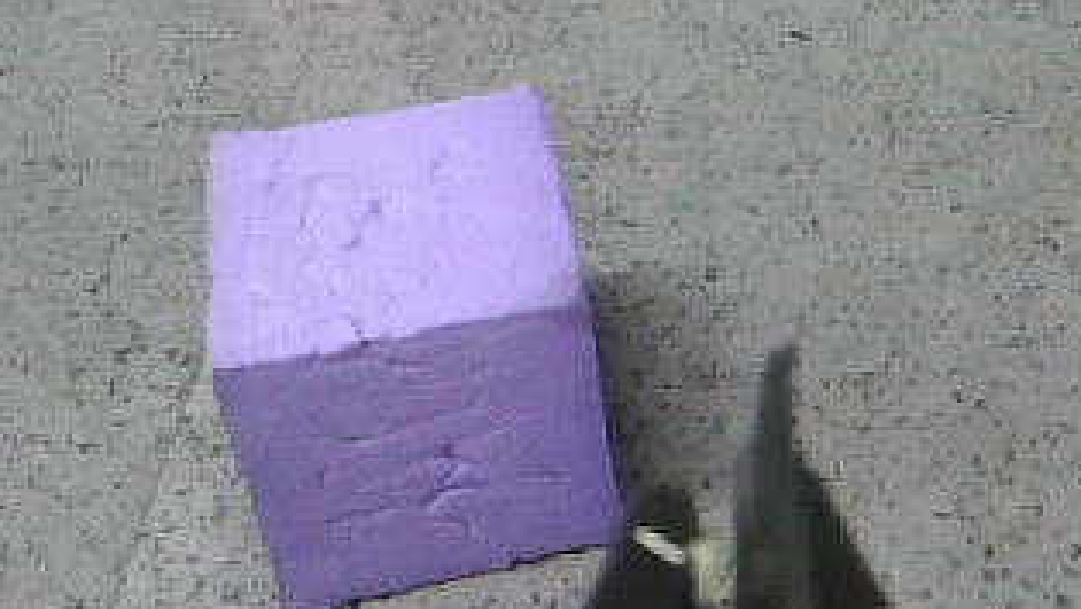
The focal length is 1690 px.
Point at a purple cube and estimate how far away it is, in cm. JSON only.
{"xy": [407, 376], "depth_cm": 26.4}
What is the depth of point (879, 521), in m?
0.298
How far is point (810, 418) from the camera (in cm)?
31.8
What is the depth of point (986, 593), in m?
0.284
